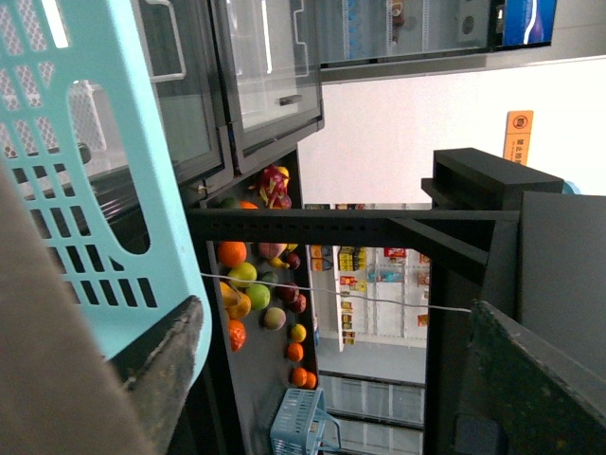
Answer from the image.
Measured in 3D, the distance from the spot at pixel column 139, row 360 to the spot at pixel column 561, row 378 is 0.081 m.
Measured in 3D, the distance from the spot at pixel column 592, row 237 to the spot at pixel column 123, row 87 is 0.421 m.
Measured in 3D, the distance from the spot at pixel column 73, row 400 to the spot at pixel column 234, row 339 is 0.972 m.
